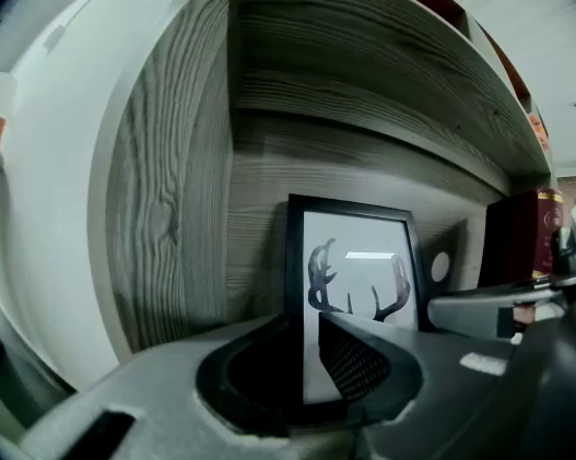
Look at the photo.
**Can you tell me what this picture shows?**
A gripper reaches into a grey wood-grain shelf where a framed picture of antlers stands, with a dark red object with gold markings off to the right.

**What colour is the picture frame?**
The picture frame is black.

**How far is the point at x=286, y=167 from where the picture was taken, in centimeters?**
17 centimetres

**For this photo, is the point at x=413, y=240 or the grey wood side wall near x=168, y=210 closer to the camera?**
The grey wood side wall near x=168, y=210

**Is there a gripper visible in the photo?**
Yes, at the bottom.

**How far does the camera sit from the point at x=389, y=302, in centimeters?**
13 centimetres

